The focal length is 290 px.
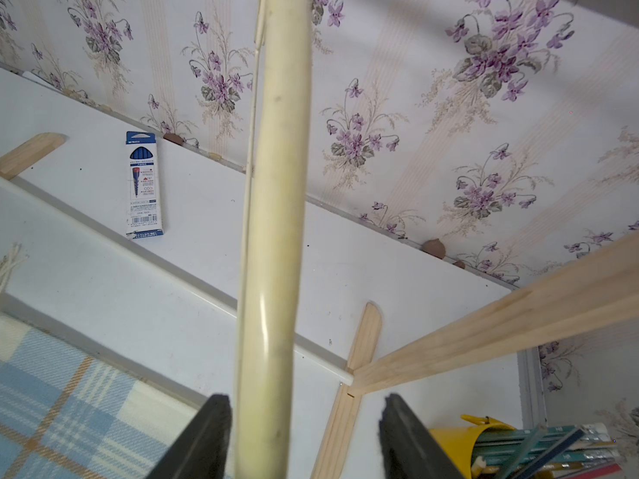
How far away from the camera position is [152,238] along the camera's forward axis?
0.42 m

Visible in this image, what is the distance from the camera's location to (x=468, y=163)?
1.473 ft

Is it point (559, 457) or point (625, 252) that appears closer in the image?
point (625, 252)

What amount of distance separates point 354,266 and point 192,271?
0.840 feet

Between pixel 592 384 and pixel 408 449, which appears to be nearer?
pixel 408 449

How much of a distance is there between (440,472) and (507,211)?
1.671 feet

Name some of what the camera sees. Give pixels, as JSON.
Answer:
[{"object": "hanger", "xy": [278, 210]}]

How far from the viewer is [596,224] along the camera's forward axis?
0.46 meters

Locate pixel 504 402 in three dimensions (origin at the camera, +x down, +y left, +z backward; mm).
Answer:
(222, -267, -440)

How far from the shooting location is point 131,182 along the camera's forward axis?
44.4cm

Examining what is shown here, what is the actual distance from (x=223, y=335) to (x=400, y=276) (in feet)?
0.99

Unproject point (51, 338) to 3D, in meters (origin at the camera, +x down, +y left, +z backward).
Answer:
(0.105, 0.306, -0.309)

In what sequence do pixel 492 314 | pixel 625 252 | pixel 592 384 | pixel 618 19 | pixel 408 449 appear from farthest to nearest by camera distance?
1. pixel 592 384
2. pixel 618 19
3. pixel 492 314
4. pixel 625 252
5. pixel 408 449

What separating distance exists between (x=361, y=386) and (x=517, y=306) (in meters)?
0.22

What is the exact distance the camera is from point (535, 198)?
0.46 meters

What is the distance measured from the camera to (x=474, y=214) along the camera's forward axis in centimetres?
50.8

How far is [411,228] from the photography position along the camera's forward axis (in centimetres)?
56.4

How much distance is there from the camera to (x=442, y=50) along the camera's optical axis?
14.17 inches
